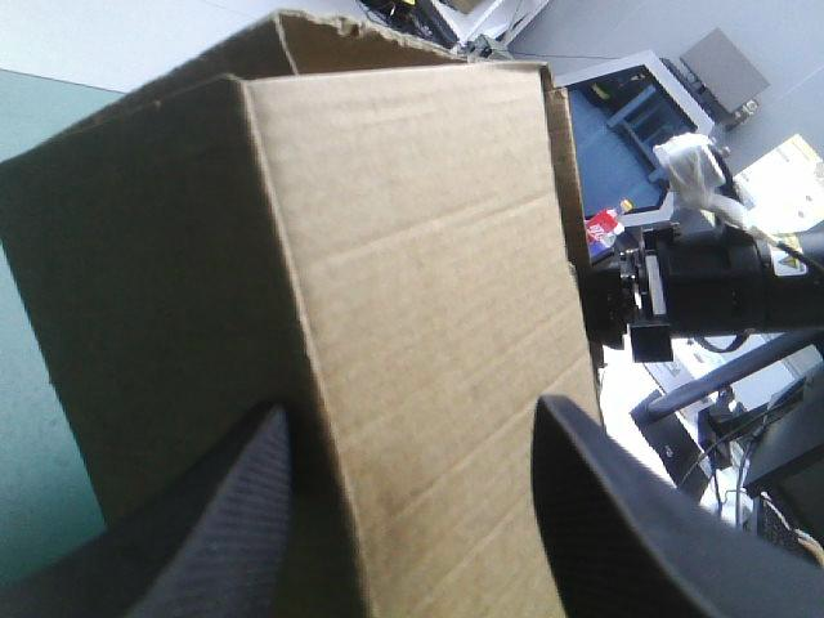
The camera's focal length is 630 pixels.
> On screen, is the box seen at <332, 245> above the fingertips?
yes
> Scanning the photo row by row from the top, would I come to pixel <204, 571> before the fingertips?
no
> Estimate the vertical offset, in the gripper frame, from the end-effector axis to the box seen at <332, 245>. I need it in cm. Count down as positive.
-3.5
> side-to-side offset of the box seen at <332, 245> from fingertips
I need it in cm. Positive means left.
1.5
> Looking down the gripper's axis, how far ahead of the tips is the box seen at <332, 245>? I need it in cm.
1.3
